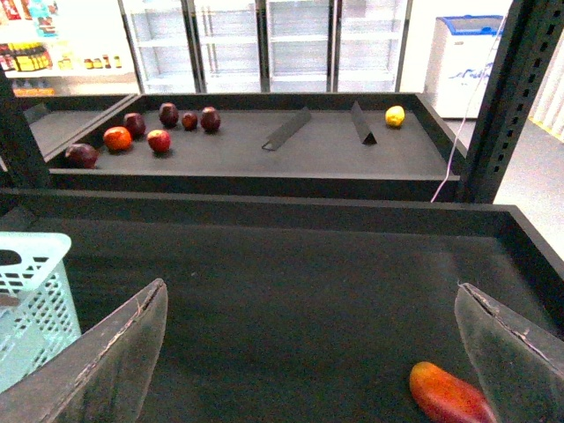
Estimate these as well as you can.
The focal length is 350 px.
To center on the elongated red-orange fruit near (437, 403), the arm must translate right.
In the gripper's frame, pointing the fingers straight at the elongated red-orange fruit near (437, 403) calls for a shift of 18.3 centimeters right and 34.5 centimeters down.
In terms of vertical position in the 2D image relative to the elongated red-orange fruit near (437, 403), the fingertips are further up.
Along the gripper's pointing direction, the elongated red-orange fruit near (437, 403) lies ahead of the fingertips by 18.0 centimeters.
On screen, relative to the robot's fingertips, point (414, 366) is lower.
